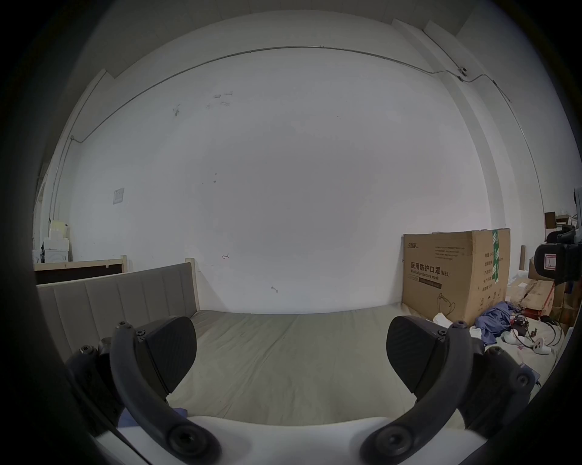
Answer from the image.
<question>What distance is the spot at [183, 108] from the camera at? Roughly is fine. Write numbers in words.</question>
<answer>One hundred twenty centimetres</answer>
<question>The spot at [184, 206] — depth? Roughly is fine. Write numbers in words.</question>
<answer>One hundred fifteen centimetres</answer>
<question>Distance of the spot at [180, 135] from the lens? Roughly is fine. Write numbers in words.</question>
<answer>One hundred nineteen centimetres</answer>
<question>Work out how far the spot at [292, 239] is from the camera's viewpoint. Roughly is fine. Write numbers in words.</question>
<answer>One hundred eleven centimetres</answer>
<question>Please report the distance between the lens and the spot at [187, 147]. Roughly is fine. Write numbers in words.</question>
<answer>One hundred eighteen centimetres</answer>
<question>What distance separates the spot at [235, 193] from the camera? Roughly is fine. Write numbers in words.</question>
<answer>One hundred fourteen centimetres</answer>
<question>please estimate depth for the spot at [403, 283]
Roughly is fine. Write numbers in words.</question>
<answer>One hundred five centimetres</answer>
